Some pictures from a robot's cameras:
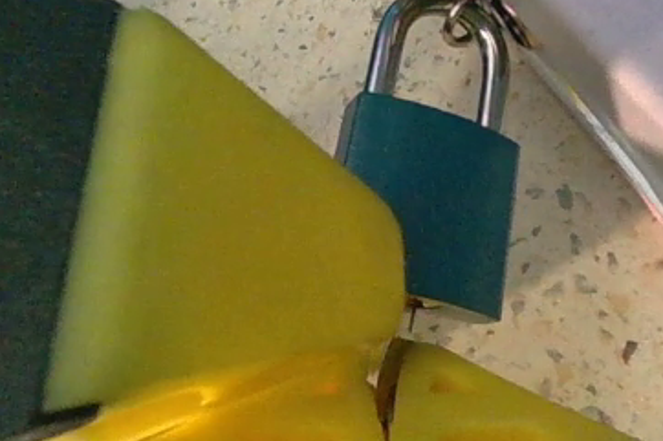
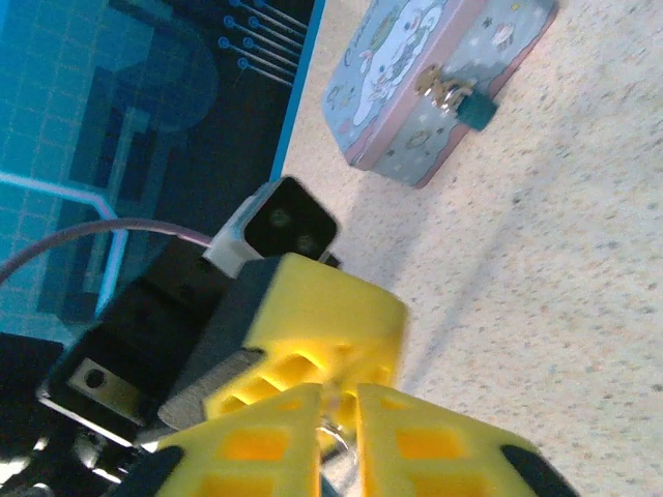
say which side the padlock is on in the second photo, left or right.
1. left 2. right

2

